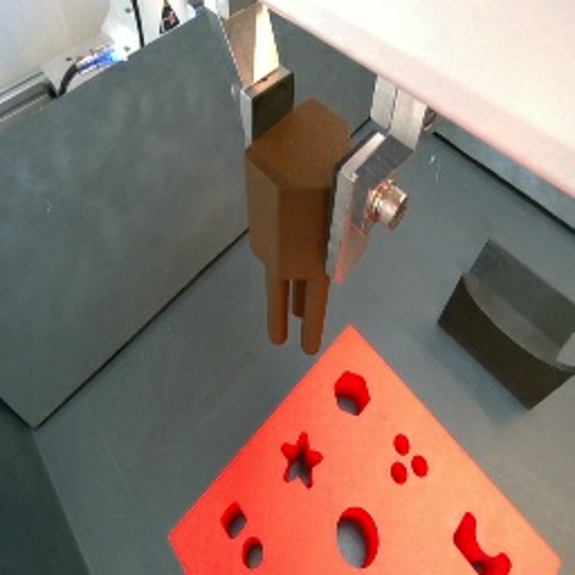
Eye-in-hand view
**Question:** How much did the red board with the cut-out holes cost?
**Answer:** I can't tell from the photo what the red board cost.

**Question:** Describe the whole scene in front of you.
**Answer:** My metal gripper fingers are holding a brown piece with rounded prongs pointing down. Below it is a red board with holes of various shapes, and a dark block with a curved face sits to the right. The surface and the panels around it are dark grey.

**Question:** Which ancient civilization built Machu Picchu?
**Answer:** Machu Picchu was built by the Inca.

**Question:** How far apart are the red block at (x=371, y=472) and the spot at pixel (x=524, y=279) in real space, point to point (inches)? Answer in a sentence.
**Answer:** A straight line from the red block at (x=371, y=472) to the spot at pixel (x=524, y=279) would be 10.8 inches long.

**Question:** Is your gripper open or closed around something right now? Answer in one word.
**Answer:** Closed

